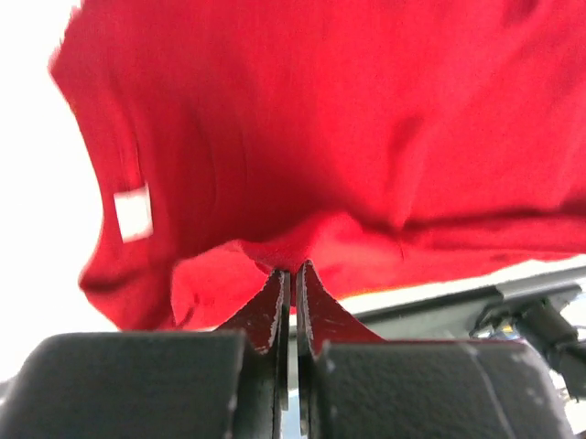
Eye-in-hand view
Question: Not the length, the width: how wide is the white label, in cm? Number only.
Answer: 2.0

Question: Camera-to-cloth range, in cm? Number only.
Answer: 25.5

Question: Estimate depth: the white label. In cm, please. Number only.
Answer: 22.3

